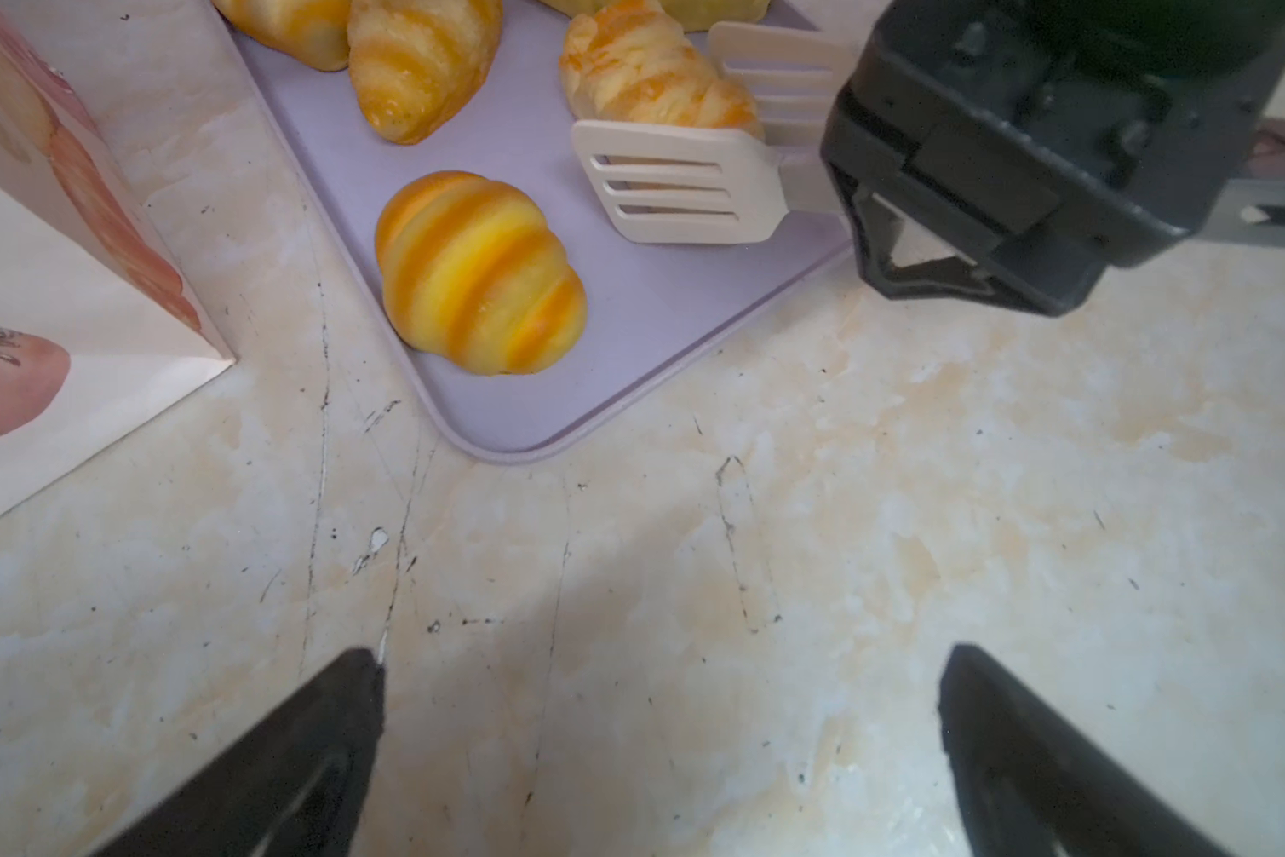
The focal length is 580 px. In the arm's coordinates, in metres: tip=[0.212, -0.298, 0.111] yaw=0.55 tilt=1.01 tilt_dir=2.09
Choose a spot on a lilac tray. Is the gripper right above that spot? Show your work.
Lilac tray: at (628, 311)
Going straight down, the gripper lands at: (642, 705)
Offset right in the picture ≈ -0.007 m
Offset up in the picture ≈ 0.136 m
Picture right, in the arm's axes = (cos(yaw), sin(yaw)) = (cos(0.55), sin(0.55)) = (0.853, 0.523)
Picture up, in the arm's axes = (-sin(yaw), cos(yaw)) = (-0.523, 0.853)
Move = offset right × picture right + offset up × picture up = -0.007 × (0.853, 0.523) + 0.136 × (-0.523, 0.853) = (-0.077, 0.112) m
Goal = tip + move = (0.212, -0.298) + (-0.077, 0.112) = (0.135, -0.186) m
Distance to move = √((-0.077)² + 0.112²) = 0.136 m
Lined up (within 0.02 m)? 0.136 ≥ 0.02, so no
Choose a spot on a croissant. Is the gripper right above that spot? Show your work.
Croissant: at (653, 72)
Going straight down, the gripper lands at: (642, 705)
Offset right in the picture ≈ 0.002 m
Offset up in the picture ≈ 0.199 m
Picture right, in the arm's axes = (cos(yaw), sin(yaw)) = (cos(0.55), sin(0.55)) = (0.853, 0.523)
Picture up, in the arm's axes = (-sin(yaw), cos(yaw)) = (-0.523, 0.853)
Move = offset right × picture right + offset up × picture up = 0.002 × (0.853, 0.523) + 0.199 × (-0.523, 0.853) = (-0.102, 0.171) m
Goal = tip + move = (0.212, -0.298) + (-0.102, 0.171) = (0.110, -0.127) m
Distance to move = √((-0.102)² + 0.171²) = 0.199 m
Lined up (within 0.02 m)? 0.199 ≥ 0.02, so no
